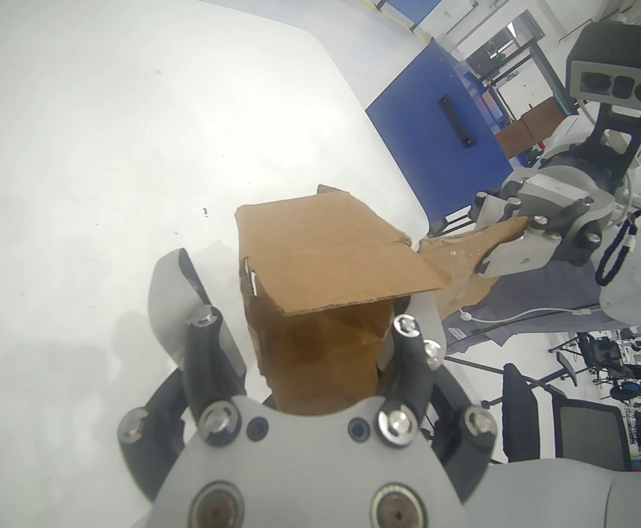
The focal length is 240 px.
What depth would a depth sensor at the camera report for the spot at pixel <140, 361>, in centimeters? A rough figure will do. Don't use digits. Twenty centimetres
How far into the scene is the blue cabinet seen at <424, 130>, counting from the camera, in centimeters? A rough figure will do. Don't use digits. Sixty-one centimetres
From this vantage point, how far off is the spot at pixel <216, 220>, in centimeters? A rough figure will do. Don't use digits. Twenty-eight centimetres
